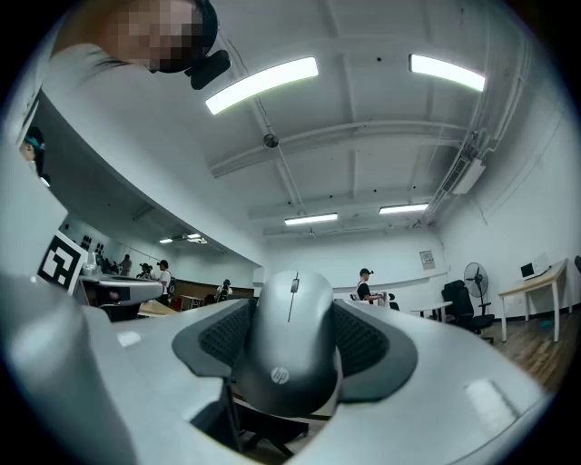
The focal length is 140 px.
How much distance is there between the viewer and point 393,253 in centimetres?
353.8

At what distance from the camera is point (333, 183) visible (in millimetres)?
3009

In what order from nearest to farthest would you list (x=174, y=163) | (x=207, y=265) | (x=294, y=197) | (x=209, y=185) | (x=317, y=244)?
1. (x=174, y=163)
2. (x=209, y=185)
3. (x=294, y=197)
4. (x=317, y=244)
5. (x=207, y=265)

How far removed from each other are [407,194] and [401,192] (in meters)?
0.158

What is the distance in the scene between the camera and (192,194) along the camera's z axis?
7.160ft

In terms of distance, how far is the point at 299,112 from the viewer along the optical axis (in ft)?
5.842

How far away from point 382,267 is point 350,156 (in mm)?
3151

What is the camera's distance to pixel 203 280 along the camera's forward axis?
5.162 m

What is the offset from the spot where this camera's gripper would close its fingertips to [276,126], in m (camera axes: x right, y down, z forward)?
(-0.229, -1.863, 1.904)

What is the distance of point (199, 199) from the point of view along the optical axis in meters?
2.327

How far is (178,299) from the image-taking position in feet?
15.842

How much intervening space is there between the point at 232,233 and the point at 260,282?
197.1 centimetres

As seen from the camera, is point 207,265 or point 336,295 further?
point 207,265

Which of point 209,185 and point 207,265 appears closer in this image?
point 209,185

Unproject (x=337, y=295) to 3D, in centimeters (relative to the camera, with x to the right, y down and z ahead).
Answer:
(136.9, 184.9, 367.1)

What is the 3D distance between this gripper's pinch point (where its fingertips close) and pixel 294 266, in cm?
440.8

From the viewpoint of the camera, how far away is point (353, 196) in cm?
312.1

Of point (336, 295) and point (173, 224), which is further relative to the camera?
point (173, 224)

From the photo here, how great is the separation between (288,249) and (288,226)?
79.7 centimetres

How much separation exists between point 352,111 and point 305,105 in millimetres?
752

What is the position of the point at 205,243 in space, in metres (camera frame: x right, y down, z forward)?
(-3.670, 0.510, 5.402)

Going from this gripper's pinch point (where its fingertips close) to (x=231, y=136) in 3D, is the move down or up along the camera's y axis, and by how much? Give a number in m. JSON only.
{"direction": "up", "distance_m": 1.815}

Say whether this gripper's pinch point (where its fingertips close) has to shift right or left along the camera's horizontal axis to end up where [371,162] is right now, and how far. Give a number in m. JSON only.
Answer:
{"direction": "right", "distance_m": 1.684}

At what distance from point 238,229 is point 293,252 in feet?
6.585

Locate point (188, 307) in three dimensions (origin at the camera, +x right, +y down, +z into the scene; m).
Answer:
(-4.310, 3.193, 4.593)

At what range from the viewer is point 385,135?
176.8cm

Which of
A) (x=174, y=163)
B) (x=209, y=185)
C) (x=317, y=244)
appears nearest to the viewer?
(x=174, y=163)
